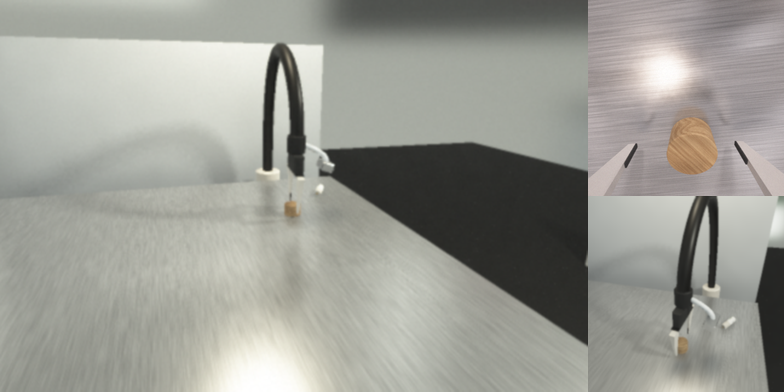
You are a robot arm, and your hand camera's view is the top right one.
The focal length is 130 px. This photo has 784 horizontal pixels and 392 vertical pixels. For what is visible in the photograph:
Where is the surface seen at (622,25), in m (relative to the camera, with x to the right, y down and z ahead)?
(-0.055, -0.063, 0.110)

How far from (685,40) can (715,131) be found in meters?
0.100

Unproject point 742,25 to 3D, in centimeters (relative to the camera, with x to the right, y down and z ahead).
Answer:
(4.9, -6.3, 10.9)

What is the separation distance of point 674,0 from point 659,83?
0.071 metres

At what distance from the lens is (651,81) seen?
126 mm

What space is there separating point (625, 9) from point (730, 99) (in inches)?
4.93

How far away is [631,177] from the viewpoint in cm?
16.7

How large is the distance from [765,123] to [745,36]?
94 millimetres

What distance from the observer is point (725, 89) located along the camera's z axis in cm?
12.8

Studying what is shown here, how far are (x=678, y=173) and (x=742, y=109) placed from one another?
115 millimetres

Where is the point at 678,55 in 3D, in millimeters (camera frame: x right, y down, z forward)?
(-6, -40, 117)

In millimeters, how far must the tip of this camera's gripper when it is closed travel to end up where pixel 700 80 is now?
64

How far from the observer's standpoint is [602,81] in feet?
0.413

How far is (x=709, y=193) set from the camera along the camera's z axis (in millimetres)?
176

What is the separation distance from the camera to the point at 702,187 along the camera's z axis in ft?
0.564

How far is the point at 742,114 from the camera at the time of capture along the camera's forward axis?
0.136 metres

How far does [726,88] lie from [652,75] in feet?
0.246

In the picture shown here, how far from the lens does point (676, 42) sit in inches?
4.48

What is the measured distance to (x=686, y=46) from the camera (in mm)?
115
